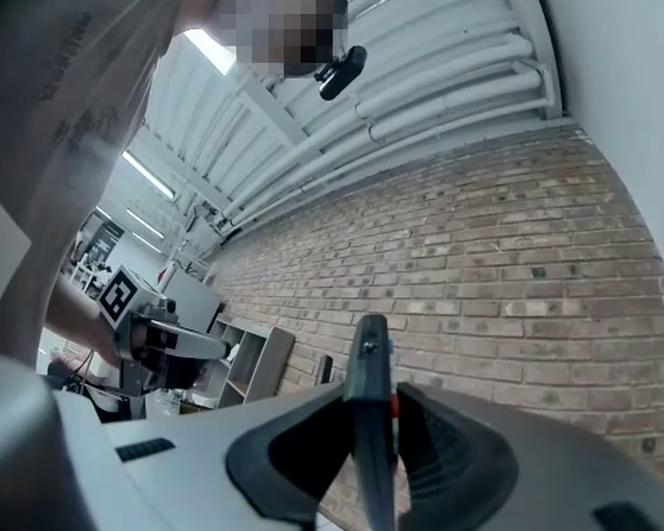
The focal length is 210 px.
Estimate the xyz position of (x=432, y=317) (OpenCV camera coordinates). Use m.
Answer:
(0.320, 0.168, 0.606)

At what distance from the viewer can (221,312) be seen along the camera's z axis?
202.9cm

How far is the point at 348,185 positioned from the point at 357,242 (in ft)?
2.633

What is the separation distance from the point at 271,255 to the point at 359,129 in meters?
1.247

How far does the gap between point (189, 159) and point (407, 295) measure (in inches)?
149.15

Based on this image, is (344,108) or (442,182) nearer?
(442,182)

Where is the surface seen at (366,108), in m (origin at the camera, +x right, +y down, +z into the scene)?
(0.173, -0.941, 1.090)

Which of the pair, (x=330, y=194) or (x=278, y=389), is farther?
(x=330, y=194)

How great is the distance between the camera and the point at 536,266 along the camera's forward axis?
1.482 feet

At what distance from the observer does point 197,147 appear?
8.513 feet

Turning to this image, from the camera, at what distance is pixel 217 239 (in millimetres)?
4027

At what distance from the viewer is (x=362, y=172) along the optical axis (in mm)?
1560

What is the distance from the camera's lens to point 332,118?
5.350 ft

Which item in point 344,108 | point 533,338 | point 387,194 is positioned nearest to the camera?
point 533,338

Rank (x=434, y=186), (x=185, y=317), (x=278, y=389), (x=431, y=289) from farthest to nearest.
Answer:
(x=185, y=317), (x=434, y=186), (x=278, y=389), (x=431, y=289)

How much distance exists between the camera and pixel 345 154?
56.50 inches

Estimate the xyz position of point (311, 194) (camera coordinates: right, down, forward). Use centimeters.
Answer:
(-20.8, -67.0, 198.0)

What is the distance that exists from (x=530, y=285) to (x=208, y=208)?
15.301 ft

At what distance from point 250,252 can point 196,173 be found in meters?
1.929

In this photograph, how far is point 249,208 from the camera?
2.562 metres

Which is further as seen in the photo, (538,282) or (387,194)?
(387,194)

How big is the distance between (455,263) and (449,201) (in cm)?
35.8

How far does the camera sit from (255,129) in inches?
80.31
